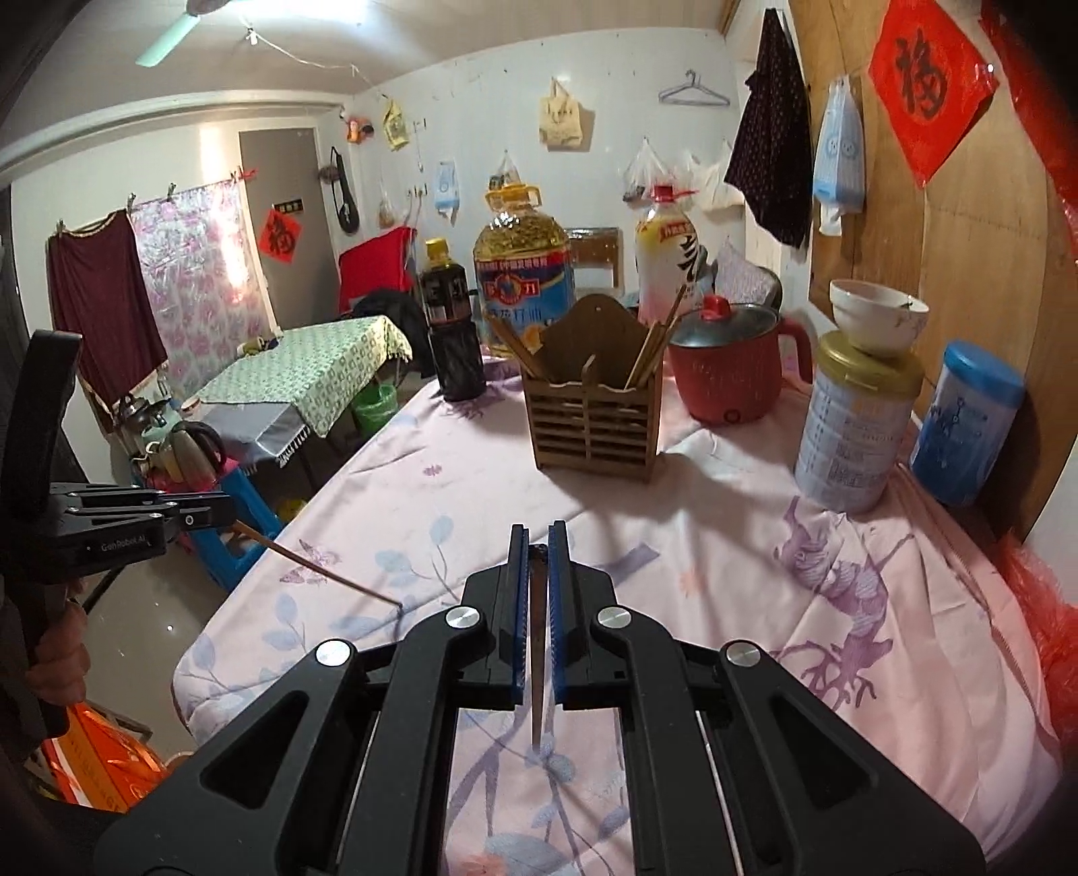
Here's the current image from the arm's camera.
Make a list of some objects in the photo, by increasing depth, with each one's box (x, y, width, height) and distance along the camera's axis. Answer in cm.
1. white bowl: [830, 280, 99, 76]; 28.0 cm
2. milk powder can: [796, 332, 128, 181]; 31.4 cm
3. wooden utensil holder: [524, 369, 138, 112]; 45.4 cm
4. red electric pot: [669, 295, 144, 130]; 46.6 cm
5. cooking oil bottle: [474, 183, 101, 168]; 62.0 cm
6. dark soy sauce bottle: [419, 238, 67, 164]; 64.1 cm
7. red paper decoration: [258, 210, 44, 53]; 226.7 cm

